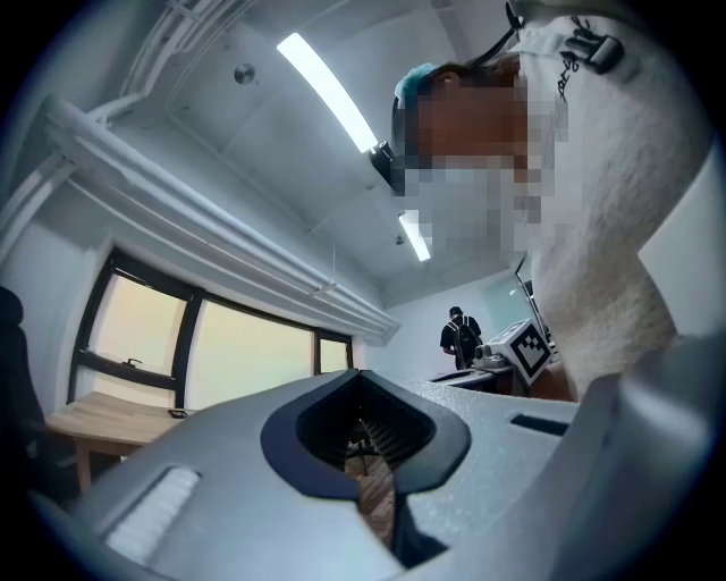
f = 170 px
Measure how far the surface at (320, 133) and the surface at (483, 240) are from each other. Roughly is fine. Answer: 3.6 m
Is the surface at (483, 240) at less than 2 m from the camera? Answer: no
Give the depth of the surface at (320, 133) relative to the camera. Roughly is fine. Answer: 1.5 m
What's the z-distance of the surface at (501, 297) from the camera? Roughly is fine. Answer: 2.7 m
